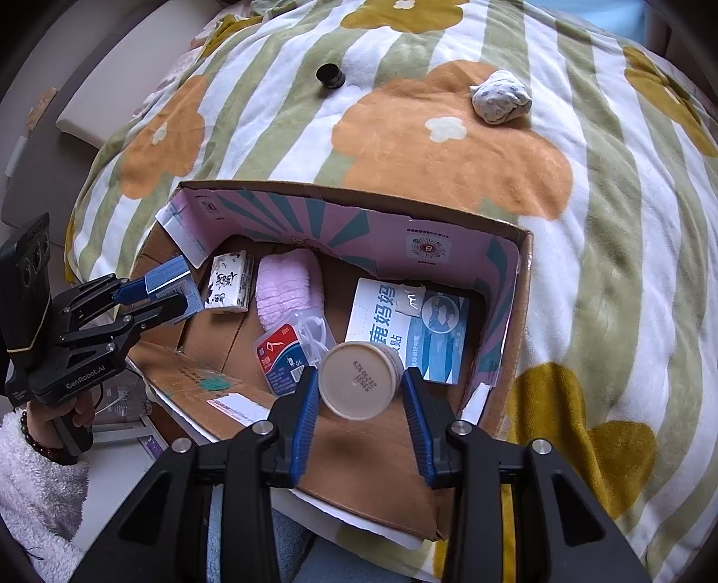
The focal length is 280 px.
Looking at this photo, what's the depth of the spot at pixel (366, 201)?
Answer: around 6.3 inches
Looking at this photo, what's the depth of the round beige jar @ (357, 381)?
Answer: around 4.4 inches
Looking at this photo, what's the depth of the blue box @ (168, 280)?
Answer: around 6.5 inches
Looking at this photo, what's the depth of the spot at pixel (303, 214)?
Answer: around 7.9 inches
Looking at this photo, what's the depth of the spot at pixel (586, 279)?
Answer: around 6.6 inches
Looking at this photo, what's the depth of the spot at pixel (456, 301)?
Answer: around 7.6 inches
